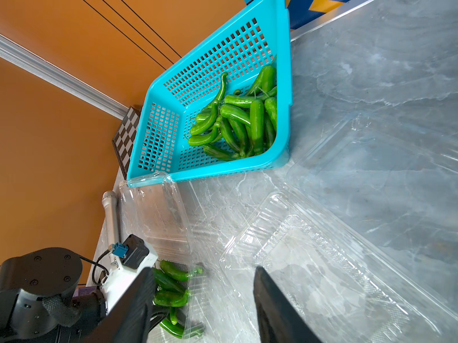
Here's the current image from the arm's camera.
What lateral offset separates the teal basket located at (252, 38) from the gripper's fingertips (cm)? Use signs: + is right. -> 8.7
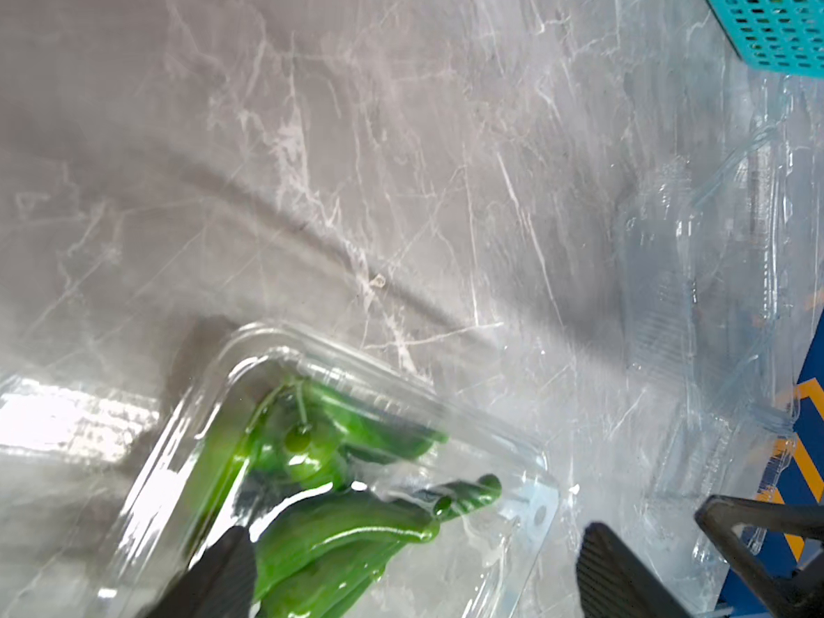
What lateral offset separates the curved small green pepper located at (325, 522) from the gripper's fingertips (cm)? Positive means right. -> -3.5
